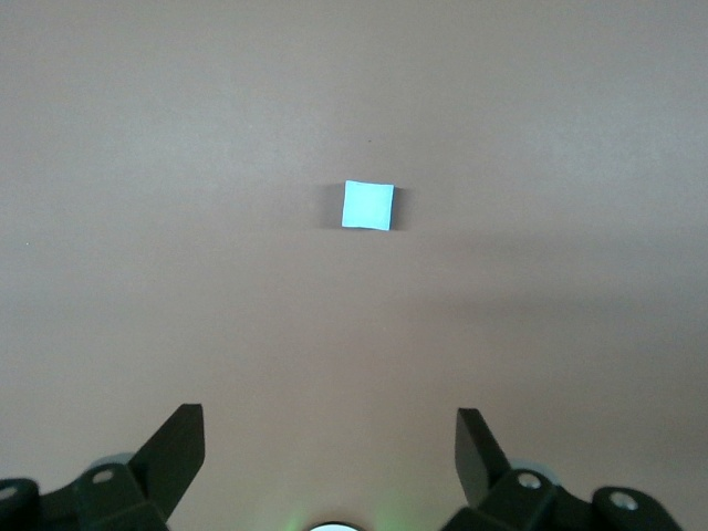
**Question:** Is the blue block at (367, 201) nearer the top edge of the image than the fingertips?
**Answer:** yes

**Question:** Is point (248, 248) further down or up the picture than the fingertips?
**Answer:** up

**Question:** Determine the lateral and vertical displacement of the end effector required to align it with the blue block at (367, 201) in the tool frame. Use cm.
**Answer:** right by 2.3 centimetres, up by 11.5 centimetres

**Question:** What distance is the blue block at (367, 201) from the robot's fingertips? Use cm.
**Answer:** 40.9 centimetres

